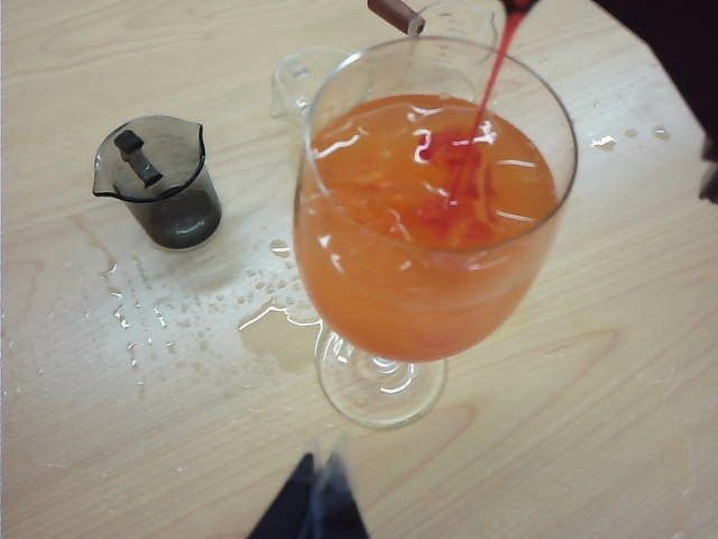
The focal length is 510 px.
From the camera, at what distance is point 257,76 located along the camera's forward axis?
391 mm

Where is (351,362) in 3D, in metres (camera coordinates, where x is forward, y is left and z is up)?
(0.296, 0.010, -0.053)

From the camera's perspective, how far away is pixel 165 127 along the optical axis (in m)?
0.296

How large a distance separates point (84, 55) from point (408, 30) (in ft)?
0.818

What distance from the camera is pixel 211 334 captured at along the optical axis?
30.2 cm

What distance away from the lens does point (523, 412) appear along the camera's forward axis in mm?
290

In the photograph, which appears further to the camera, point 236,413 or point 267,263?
point 267,263

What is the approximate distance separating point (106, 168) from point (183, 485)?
175 mm

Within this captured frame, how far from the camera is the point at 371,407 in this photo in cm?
28.6

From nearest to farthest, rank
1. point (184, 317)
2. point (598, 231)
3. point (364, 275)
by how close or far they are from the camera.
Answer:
point (364, 275)
point (184, 317)
point (598, 231)

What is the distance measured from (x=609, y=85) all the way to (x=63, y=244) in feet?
1.345

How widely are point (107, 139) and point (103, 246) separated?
0.241ft

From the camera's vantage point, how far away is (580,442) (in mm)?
284

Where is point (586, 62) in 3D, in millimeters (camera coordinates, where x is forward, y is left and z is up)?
(411, -175, 168)

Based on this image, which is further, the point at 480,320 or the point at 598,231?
the point at 598,231

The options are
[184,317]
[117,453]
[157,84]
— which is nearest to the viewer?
[117,453]

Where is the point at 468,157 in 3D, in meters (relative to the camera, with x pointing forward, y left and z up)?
(0.144, -0.028, 0.032)

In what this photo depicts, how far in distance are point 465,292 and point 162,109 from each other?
32.7 cm

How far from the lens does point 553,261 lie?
332mm

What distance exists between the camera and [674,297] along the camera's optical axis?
32.4cm

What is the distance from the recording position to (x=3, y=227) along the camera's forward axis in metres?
0.327

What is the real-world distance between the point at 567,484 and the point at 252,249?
22.8 centimetres

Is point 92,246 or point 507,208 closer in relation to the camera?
point 507,208
